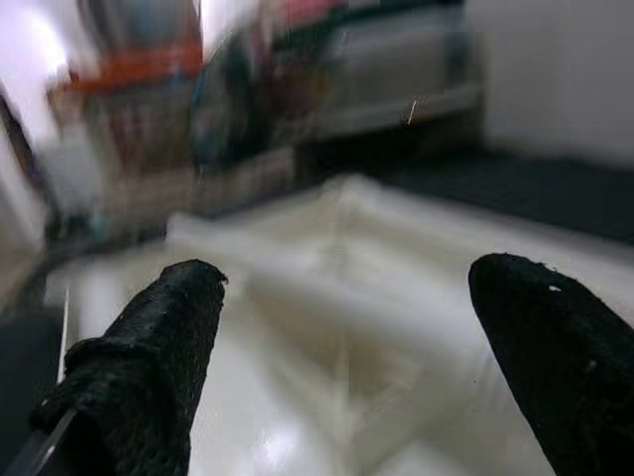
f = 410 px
From the surface at (285, 167) to the surface at (158, 359) it is 102.8cm.
Of the two, the surface at (257, 24) and the surface at (158, 359), the farther is the surface at (257, 24).
Between the surface at (197, 32) and the surface at (606, 348), the distance is 114.1cm.
Measured in 3D, the distance from the surface at (123, 182) to the surface at (257, 24) is 51.6cm.
